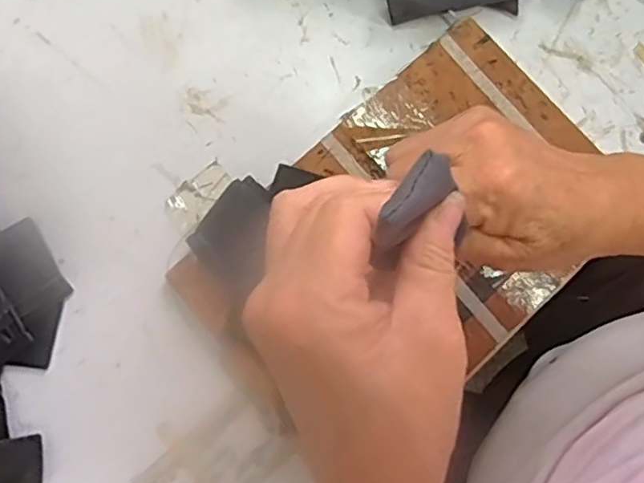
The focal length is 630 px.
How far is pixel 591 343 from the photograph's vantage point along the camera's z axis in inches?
16.40

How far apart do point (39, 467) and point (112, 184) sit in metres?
0.17

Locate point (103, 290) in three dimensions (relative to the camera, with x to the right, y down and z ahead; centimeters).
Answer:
(-14.2, 2.7, 45.0)

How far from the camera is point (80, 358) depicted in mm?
456

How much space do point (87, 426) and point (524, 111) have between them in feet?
1.16

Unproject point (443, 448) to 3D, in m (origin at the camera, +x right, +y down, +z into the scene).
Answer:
(0.039, 0.062, 0.206)

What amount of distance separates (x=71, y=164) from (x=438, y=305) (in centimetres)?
33.1

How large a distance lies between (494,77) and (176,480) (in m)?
0.34

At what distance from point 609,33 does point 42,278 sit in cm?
42.6

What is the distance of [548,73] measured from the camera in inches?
16.71

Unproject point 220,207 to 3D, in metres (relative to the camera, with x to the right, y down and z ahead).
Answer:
(-0.064, -0.026, 0.426)

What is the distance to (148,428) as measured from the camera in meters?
0.45

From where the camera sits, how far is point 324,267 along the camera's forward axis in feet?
0.64

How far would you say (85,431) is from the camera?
1.486 ft

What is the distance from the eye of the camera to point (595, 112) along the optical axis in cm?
41.9

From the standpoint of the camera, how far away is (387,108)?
1.389 feet

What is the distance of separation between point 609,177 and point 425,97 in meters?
0.18

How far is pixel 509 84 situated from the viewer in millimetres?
415
